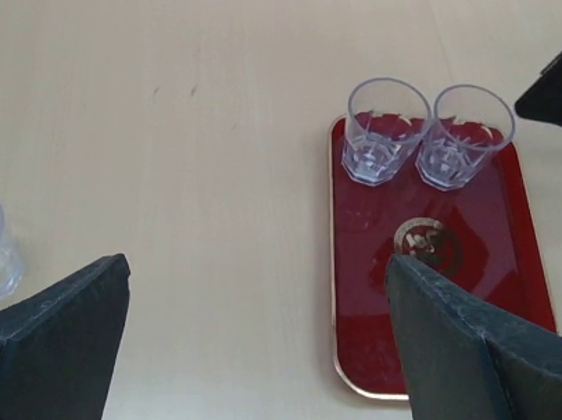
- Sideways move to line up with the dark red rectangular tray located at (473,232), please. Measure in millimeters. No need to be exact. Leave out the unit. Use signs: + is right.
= +165
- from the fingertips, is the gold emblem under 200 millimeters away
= Nope
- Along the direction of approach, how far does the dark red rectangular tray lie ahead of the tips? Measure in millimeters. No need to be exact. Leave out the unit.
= 178
